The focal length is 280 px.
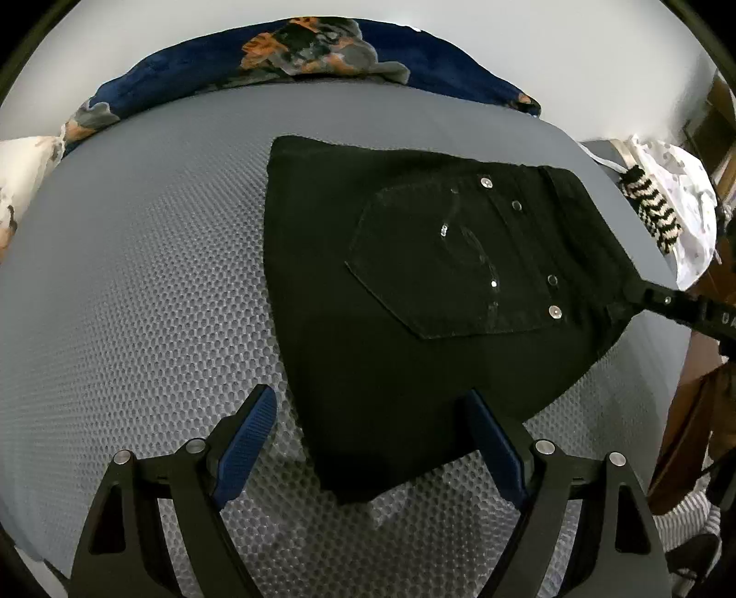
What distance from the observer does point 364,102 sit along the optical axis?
0.331 metres

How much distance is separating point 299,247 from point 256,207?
7.3 centimetres

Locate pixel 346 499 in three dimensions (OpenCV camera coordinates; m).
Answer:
(-0.011, 0.094, 0.117)

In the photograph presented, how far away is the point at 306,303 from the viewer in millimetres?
151

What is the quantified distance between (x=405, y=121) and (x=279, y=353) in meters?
0.338

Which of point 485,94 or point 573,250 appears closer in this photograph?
point 573,250

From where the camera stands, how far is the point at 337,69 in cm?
34.1

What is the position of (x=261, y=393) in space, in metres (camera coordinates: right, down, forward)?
(-0.044, 0.035, 0.108)

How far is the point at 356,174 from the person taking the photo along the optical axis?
0.602 feet

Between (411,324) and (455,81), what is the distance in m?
0.509

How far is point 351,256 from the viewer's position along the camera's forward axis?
0.163 m

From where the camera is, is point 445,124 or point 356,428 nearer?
point 356,428

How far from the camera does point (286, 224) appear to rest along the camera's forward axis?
0.555 ft

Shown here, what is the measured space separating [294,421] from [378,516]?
6.6 cm

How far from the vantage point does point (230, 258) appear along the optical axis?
0.174 meters

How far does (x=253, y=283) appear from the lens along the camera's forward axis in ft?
0.558

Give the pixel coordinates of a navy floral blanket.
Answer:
(322, 51)

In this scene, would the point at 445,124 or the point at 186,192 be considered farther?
the point at 445,124
